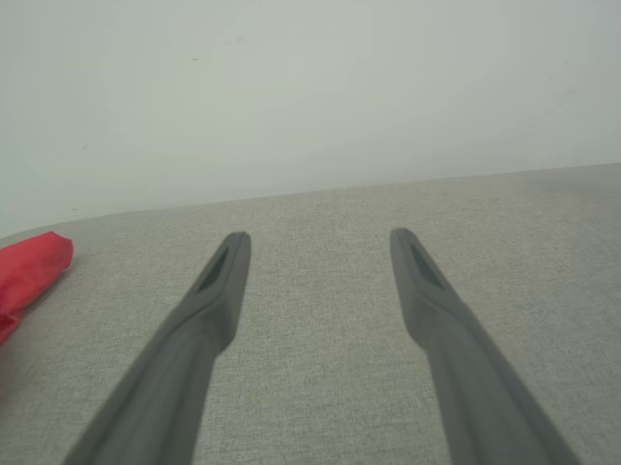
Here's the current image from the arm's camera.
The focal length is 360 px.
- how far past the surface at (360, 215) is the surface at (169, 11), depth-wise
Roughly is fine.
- 111 mm
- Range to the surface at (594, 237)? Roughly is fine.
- 311 mm
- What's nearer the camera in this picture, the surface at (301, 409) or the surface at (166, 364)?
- the surface at (166, 364)
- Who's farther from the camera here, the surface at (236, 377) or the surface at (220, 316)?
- the surface at (236, 377)
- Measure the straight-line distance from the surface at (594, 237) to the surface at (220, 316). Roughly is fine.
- 367 mm
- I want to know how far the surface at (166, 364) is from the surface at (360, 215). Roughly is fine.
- 334 mm
